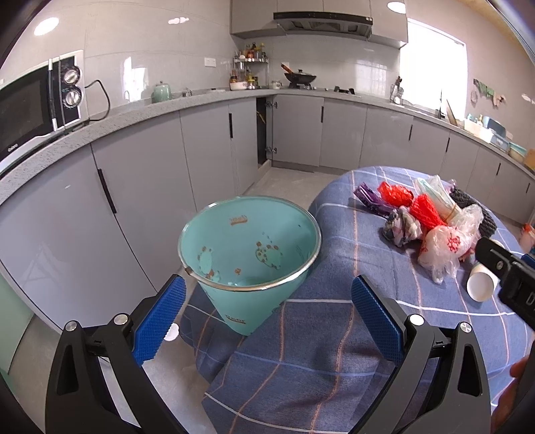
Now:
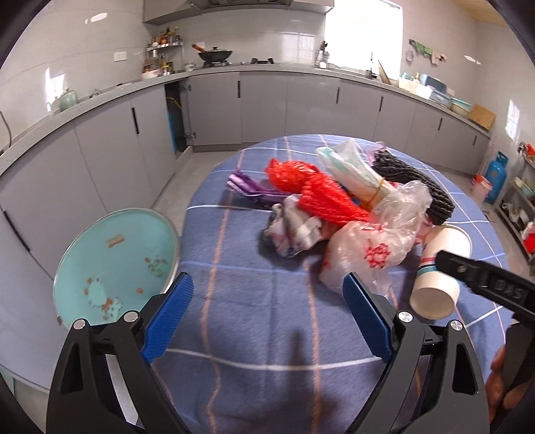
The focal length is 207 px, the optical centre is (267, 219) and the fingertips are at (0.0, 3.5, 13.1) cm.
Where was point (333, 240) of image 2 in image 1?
[429, 234]
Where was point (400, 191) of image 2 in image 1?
[465, 211]
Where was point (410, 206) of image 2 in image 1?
[471, 219]
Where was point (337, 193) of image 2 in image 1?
[432, 207]
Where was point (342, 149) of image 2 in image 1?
[431, 181]
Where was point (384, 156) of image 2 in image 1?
[457, 189]
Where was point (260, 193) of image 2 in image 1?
[378, 203]
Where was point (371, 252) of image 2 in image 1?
[451, 241]
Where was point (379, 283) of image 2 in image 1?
[453, 264]
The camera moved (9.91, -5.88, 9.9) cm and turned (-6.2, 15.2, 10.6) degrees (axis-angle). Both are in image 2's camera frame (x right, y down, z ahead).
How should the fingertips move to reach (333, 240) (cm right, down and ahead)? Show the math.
Match in image 1: (429, 234)
Lens distortion: too large to triangulate
Estimated depth ≈ 17.0 cm
Right of the camera ≈ 5.7 cm
Down from the camera ≈ 1.8 cm
Offset = (right, down, depth) - fingertips = (5.7, 1.8, 17.0) - (0.0, 3.5, 13.1) = (5.7, -1.7, 3.9) cm
Between the fingers? no
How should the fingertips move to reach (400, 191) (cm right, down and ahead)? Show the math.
Match in image 1: (465, 211)
Lens distortion: too large to triangulate
Estimated depth ≈ 15.6 cm
Right of the camera ≈ 11.9 cm
Down from the camera ≈ -2.5 cm
Offset = (right, down, depth) - fingertips = (11.9, -2.5, 15.6) - (0.0, 3.5, 13.1) = (11.9, -6.0, 2.5) cm
Between the fingers? no
